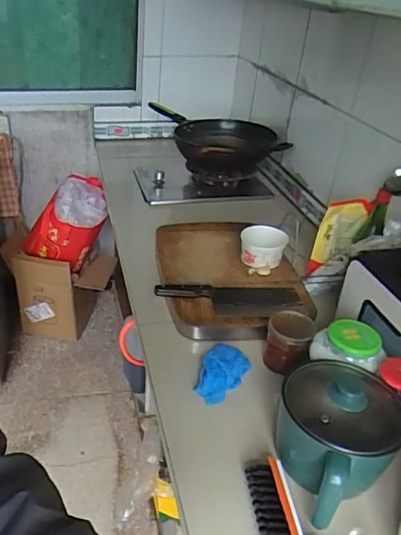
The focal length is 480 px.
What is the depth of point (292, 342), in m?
0.837
